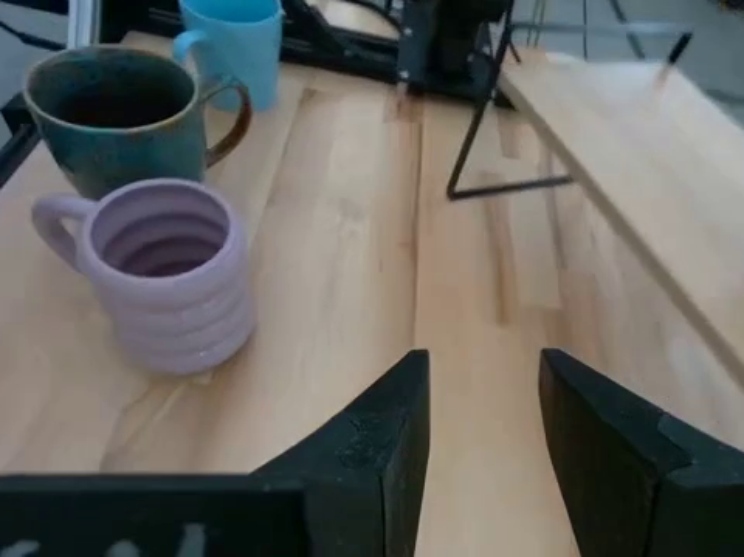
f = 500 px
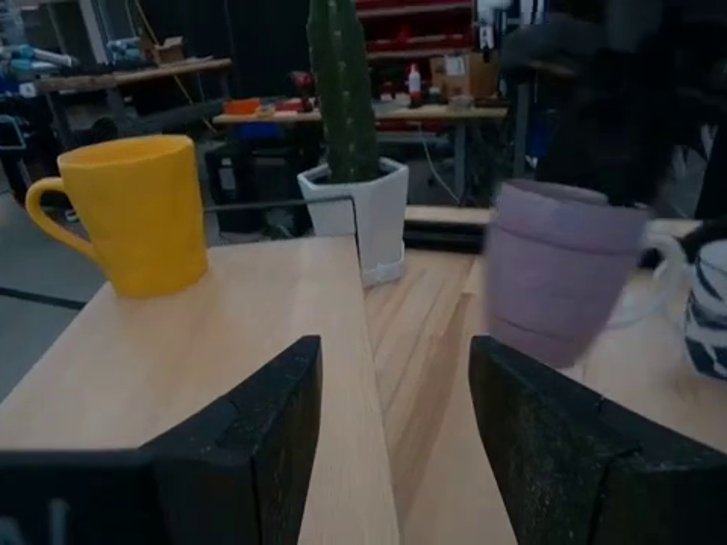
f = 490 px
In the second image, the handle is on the left.
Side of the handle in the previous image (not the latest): left.
